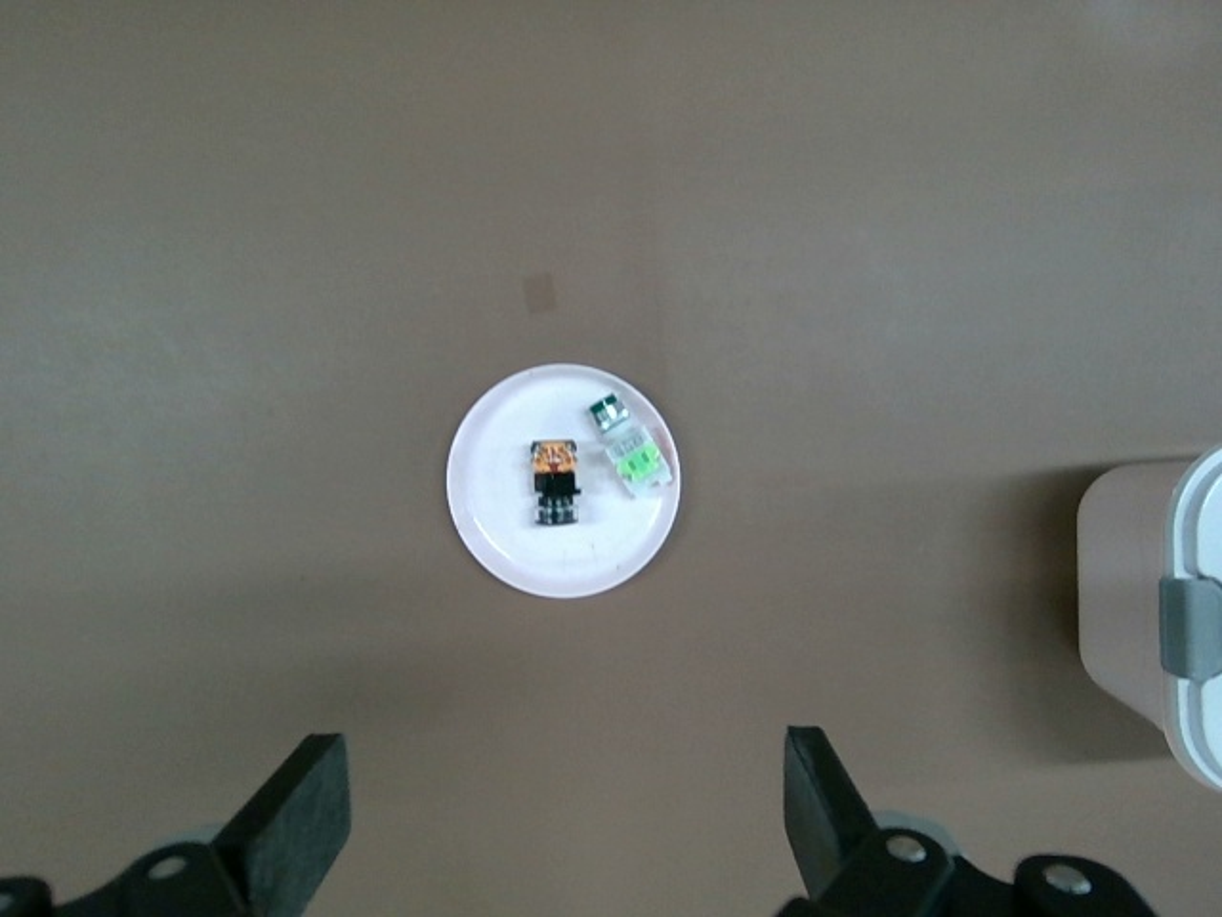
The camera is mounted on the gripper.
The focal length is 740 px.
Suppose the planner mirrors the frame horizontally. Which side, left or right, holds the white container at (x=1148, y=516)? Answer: Left
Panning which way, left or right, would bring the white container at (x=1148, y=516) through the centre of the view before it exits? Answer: Right
